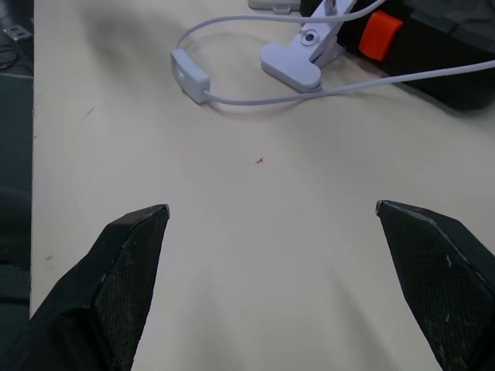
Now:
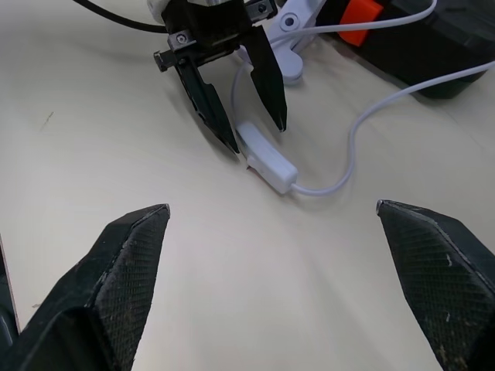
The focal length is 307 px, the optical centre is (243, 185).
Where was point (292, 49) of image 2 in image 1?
[312, 61]
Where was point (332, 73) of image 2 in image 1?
[354, 85]
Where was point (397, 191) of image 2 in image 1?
[414, 194]
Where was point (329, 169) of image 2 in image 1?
[341, 169]
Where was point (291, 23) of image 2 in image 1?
[311, 38]
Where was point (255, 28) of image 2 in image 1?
moved
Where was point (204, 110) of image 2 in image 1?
moved
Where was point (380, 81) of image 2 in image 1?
[404, 94]
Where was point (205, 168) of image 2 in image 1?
[218, 160]
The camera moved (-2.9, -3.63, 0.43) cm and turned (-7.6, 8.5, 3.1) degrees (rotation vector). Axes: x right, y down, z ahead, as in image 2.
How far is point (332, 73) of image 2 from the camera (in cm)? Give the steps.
Match in image 1: (354, 85)
Lens distortion: small
Corrected for the turn = (354, 85) rotated by (7.6, -8.5, -3.1) degrees = (303, 38)
Shift in y = 38 - 73 = -35 px
Pixels from centre = 38 - 185 = -147 px
Depth = (focal length × move down - pixels from centre × move ahead) / shift = (307 × (-3.63) - (-147) × 0.43) / (-35) = (-1114.41 - (-63.21)) / (-35) = -1051.2 / (-35) = 30.0 cm
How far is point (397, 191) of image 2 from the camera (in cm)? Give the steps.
Match in image 1: (414, 194)
Lens distortion: small
Corrected for the turn = (414, 194) rotated by (7.6, -8.5, -3.1) degrees = (359, 146)
Shift in y = 146 - 191 = -45 px
Pixels from centre = 146 - 185 = -39 px
Depth = (focal length × move down - pixels from centre × move ahead) / shift = (307 × (-3.63) - (-39) × 0.43) / (-45) = (-1114.41 - (-16.77)) / (-45) = -1097.64 / (-45) = 24.4 cm
